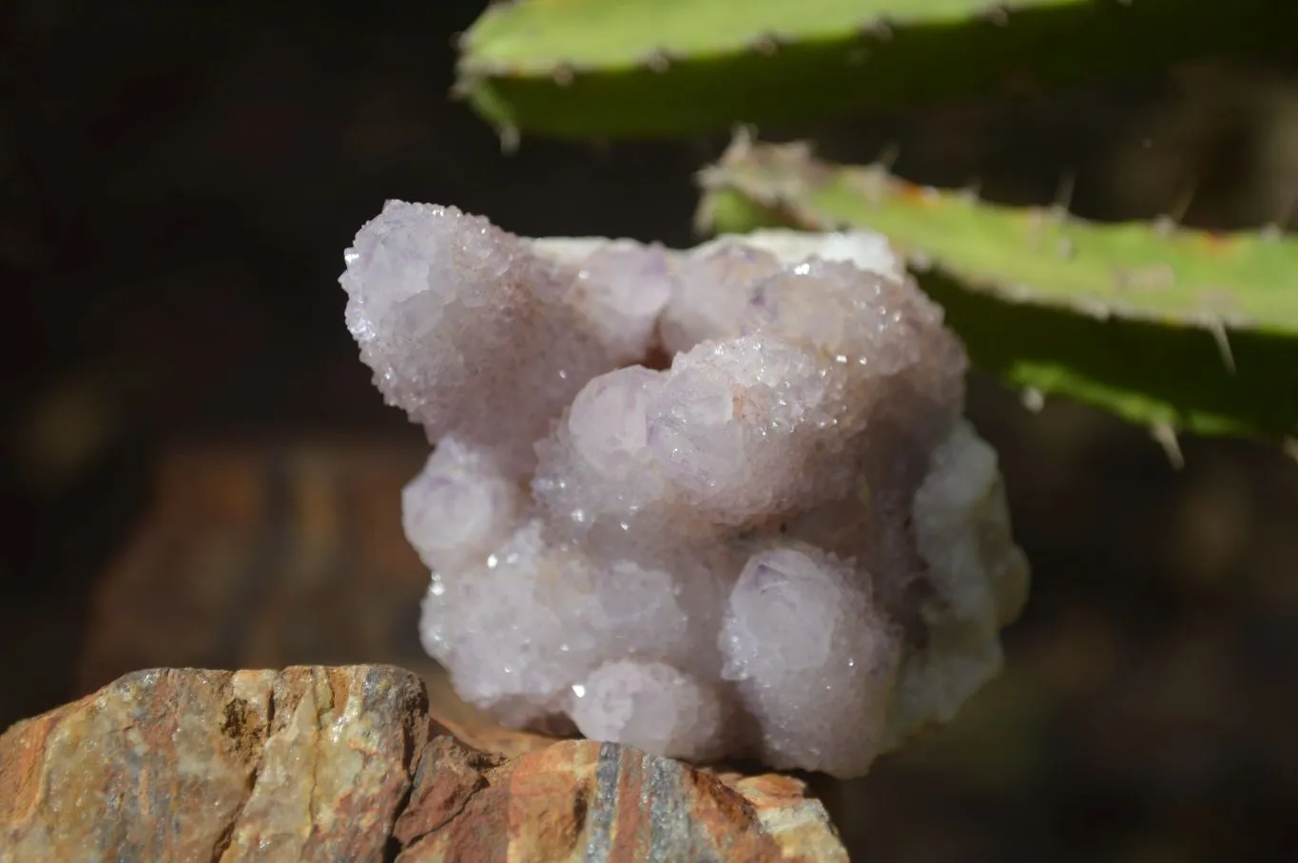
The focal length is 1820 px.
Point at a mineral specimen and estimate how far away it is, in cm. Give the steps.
Pixel: (689, 487)
Opposite edges: (341, 279), (996, 653)
Span in pixels = sqrt((996 - 341)^2 + (653 - 279)^2) = 754 px
Physical span ≈ 6.7 cm
Distance = focal length * physical span / span in pixels = 1820 * 6.7 / 754 = 16.2 cm
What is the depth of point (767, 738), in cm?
16.2
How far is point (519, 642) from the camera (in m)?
0.163
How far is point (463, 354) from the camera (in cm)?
15.6
